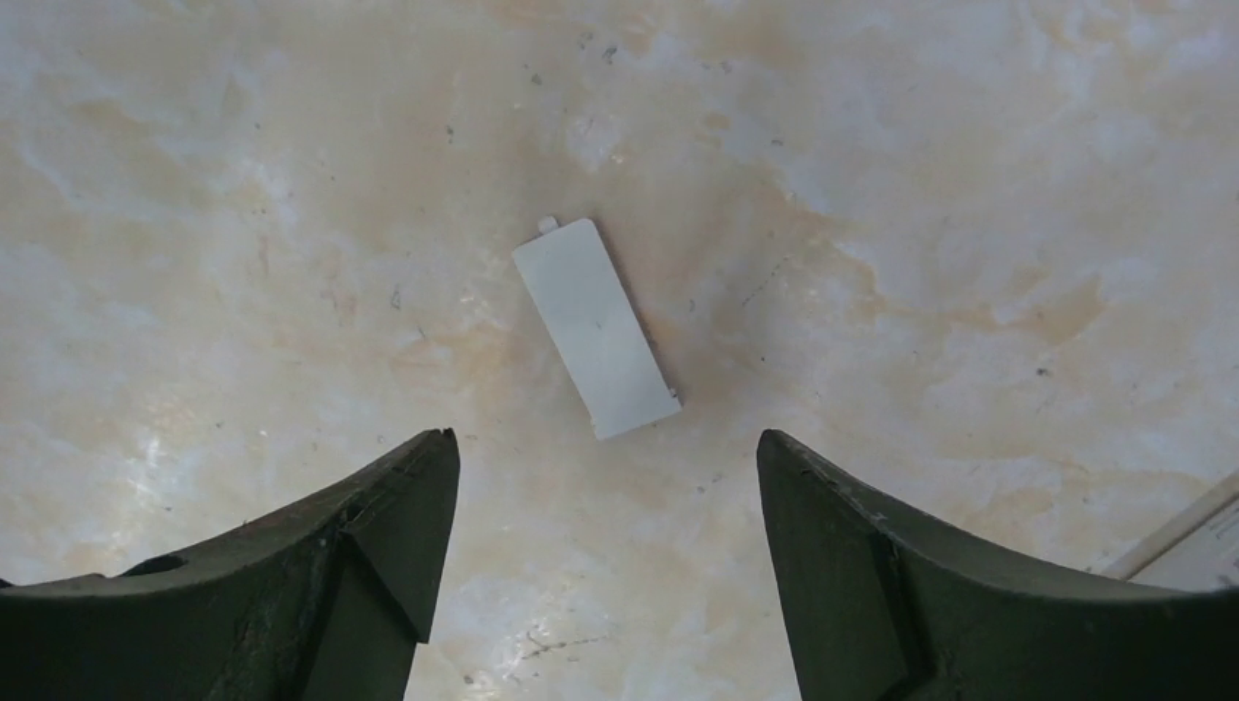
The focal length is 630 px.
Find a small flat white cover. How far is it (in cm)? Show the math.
Pixel: (598, 324)
Edges: (543, 219), (641, 425)
Size in the image = sqrt((641 - 543)^2 + (425 - 219)^2) = 228 px
Physical size: about 6.5 cm
Depth = focal length * physical size / size in the image = 630 * 6.5 / 228 = 18.0 cm
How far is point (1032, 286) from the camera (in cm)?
16.7
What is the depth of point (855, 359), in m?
0.177
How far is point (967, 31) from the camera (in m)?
0.147
